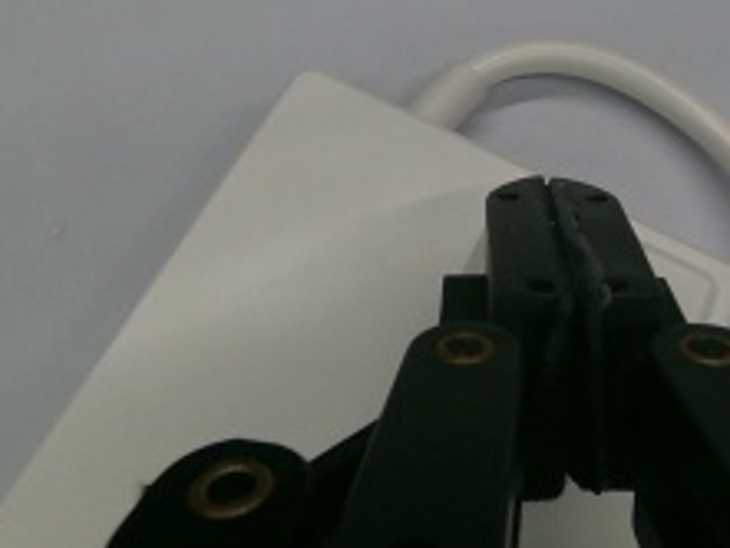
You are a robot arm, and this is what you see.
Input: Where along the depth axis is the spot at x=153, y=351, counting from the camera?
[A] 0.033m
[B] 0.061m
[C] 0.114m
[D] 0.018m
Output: [C] 0.114m
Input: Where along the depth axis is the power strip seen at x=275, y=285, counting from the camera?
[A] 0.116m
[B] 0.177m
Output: [A] 0.116m
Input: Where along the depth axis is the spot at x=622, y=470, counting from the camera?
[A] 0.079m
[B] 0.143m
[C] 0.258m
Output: [A] 0.079m
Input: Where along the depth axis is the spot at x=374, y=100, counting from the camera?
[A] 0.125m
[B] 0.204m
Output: [A] 0.125m
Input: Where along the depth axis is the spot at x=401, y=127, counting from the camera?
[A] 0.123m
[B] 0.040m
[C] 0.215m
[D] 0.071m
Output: [A] 0.123m
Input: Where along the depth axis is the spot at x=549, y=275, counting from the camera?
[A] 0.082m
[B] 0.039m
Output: [A] 0.082m
